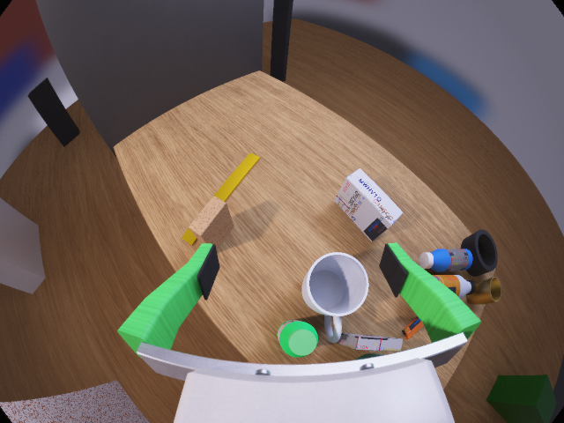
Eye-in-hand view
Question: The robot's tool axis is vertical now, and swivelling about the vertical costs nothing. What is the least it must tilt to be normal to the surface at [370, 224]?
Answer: 90 degrees

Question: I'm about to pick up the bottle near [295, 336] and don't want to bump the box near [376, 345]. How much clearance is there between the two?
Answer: 4.4 centimeters

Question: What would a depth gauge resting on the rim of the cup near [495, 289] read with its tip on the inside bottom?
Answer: 6.6 centimeters

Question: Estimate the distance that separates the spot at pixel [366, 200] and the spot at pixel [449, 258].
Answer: 20.8 centimeters

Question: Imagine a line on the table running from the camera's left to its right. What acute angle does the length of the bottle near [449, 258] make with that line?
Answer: 4 degrees

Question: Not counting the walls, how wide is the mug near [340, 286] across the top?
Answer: 7.5 centimeters

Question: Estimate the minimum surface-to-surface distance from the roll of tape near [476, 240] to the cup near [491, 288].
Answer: 2.2 centimeters

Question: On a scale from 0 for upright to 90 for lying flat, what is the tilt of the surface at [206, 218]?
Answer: 89 degrees

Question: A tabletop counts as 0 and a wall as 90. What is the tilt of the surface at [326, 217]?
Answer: 0 degrees

